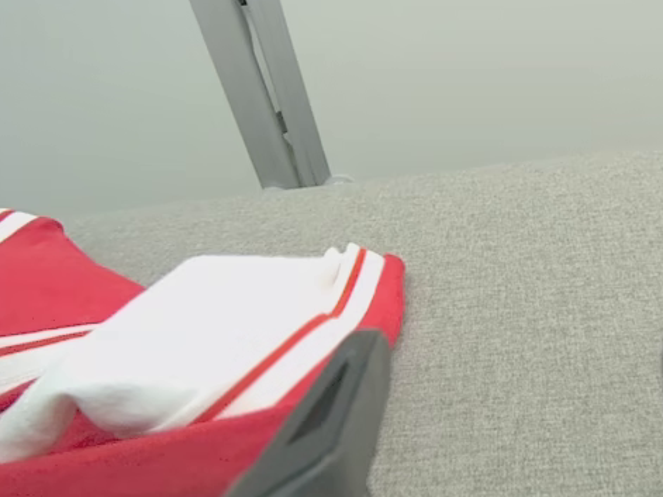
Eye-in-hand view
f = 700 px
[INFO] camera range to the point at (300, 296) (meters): 0.27
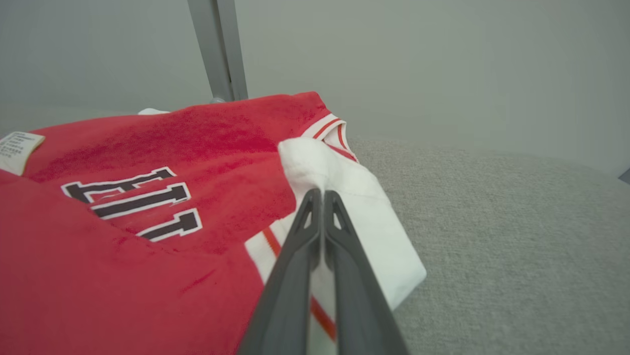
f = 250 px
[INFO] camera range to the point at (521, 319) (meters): 0.12
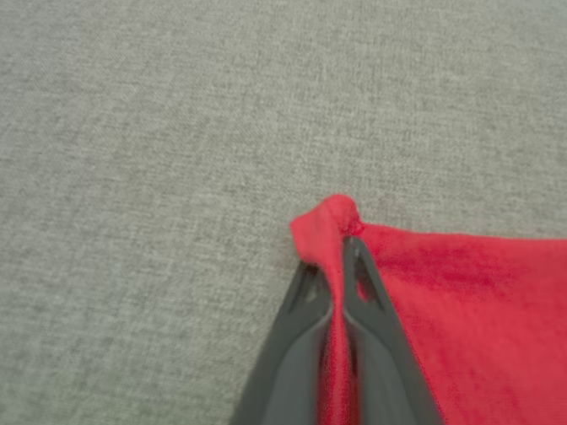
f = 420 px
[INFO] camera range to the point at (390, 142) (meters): 0.12
